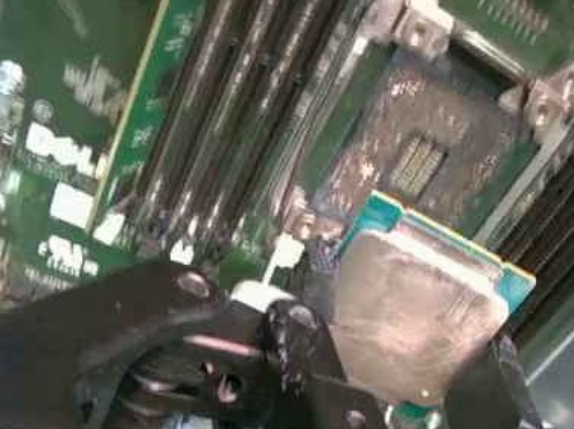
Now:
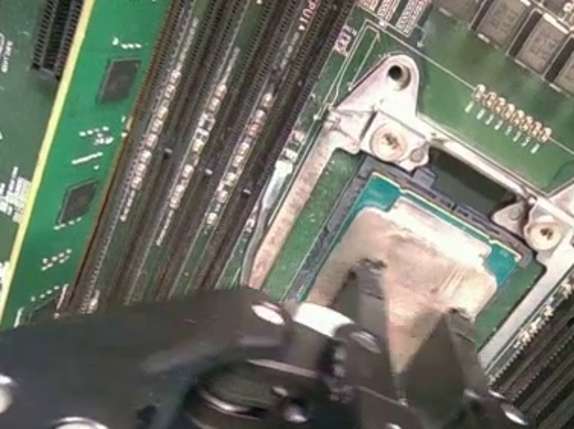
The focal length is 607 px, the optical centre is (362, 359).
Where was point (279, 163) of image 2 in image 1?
[324, 53]
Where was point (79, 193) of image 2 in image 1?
[166, 77]
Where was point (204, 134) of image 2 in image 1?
[262, 26]
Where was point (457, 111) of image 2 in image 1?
[471, 7]
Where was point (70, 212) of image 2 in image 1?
[158, 94]
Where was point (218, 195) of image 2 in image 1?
[271, 83]
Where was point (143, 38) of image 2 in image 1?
out of view
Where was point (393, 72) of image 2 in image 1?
out of view
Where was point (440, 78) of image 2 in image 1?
out of view
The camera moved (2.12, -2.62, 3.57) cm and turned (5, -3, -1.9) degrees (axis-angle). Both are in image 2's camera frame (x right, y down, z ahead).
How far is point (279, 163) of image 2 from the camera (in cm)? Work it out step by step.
Match in image 1: (324, 53)
Lens distortion: small
Without the rotation = (324, 53) rotated by (-5, 3, 1.9) degrees = (366, 117)
Shift in x = 366 − 279 = 87 px
Pixels from centre = 366 − 362 = 4 px
Depth = (focal length × move right − pixels from centre × move ahead) ÷ shift = (607 × 2.12 − 4 × 3.57) ÷ 87 = (1286.84 − 14.28) ÷ 87 = 1272.56 ÷ 87 = 14.6 cm
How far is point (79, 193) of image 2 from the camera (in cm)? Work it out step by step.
Match in image 1: (166, 77)
Lens distortion: small
Without the rotation = (166, 77) rotated by (-5, 3, 1.9) degrees = (215, 137)
Shift in x = 215 − 79 = 136 px
Pixels from centre = 215 − 362 = -147 px
Depth = (focal length × move right − pixels from centre × move ahead) ÷ shift = (607 × 2.12 − (-147) × 3.57) ÷ 136 = (1286.84 − (-524.79)) ÷ 136 = 1811.63 ÷ 136 = 13.3 cm
